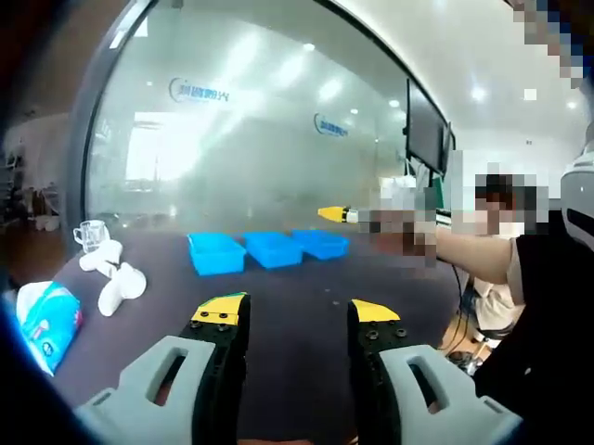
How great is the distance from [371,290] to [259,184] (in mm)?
563

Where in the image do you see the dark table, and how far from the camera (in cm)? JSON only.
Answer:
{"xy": [306, 362], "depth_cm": 19.3}

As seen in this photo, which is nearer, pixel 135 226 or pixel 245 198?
pixel 135 226

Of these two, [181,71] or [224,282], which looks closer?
[224,282]

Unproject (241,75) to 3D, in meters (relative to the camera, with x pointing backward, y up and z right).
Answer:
(-0.607, 0.559, -0.240)

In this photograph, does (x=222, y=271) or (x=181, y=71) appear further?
(x=181, y=71)

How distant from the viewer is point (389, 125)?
3.962ft

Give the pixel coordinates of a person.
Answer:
(529,306)

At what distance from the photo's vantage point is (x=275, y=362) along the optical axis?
0.615 ft

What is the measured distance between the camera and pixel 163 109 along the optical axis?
18.78 inches

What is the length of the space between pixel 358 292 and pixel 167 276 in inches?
16.36

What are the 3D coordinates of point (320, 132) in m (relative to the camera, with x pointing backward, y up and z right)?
(-0.880, 0.403, 0.088)

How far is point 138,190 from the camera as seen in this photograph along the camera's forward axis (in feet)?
1.600

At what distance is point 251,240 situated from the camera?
0.537 meters

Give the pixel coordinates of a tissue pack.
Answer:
[46, 324]

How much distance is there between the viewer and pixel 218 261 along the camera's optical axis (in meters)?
0.386

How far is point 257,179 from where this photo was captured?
2.456 feet

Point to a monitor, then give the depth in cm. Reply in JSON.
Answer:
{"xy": [427, 125], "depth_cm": 78.9}

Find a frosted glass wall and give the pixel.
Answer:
[260, 139]

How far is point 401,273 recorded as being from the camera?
1.669ft

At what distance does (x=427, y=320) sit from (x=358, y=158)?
0.958 metres

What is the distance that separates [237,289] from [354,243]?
595 mm

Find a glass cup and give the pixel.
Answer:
(91, 235)
